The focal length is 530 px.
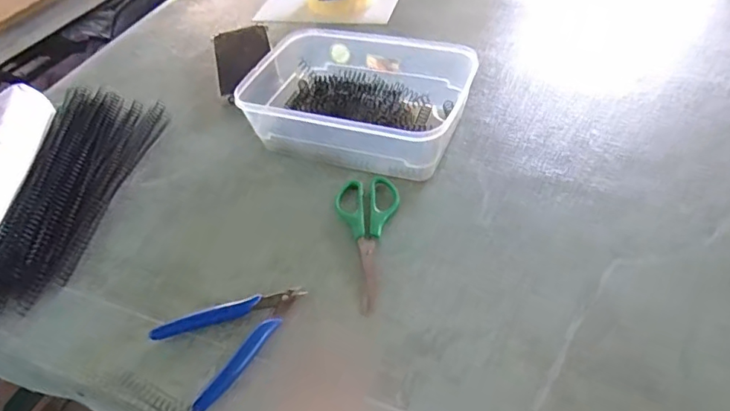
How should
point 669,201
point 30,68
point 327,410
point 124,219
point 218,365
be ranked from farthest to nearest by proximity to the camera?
point 30,68
point 124,219
point 669,201
point 218,365
point 327,410

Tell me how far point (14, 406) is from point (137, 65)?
33.10 inches

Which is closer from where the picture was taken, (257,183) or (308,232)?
(308,232)

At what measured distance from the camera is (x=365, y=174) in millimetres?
552

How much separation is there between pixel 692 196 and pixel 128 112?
0.642 meters

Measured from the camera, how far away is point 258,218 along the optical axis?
0.526 m

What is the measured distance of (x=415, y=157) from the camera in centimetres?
53.6

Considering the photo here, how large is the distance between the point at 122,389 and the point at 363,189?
270mm

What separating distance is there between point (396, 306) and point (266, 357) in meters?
0.111

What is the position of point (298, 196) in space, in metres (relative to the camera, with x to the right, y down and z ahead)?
(-0.068, -0.010, 0.543)

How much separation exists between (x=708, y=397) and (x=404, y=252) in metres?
0.246

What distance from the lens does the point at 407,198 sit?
515mm

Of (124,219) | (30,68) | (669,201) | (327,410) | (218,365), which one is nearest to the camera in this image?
(327,410)

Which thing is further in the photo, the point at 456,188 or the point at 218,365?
the point at 456,188

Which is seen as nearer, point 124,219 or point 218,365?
point 218,365

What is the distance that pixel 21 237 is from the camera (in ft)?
1.680

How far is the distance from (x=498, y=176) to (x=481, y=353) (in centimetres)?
19.6

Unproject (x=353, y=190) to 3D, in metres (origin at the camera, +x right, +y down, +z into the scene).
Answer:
(-0.011, -0.015, 0.530)

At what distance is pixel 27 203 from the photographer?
1.766 ft

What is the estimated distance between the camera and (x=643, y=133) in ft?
1.783

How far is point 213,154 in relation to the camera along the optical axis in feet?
2.011

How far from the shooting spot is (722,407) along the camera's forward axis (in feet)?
1.128

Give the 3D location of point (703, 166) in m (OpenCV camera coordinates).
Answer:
(0.328, -0.038, 0.496)
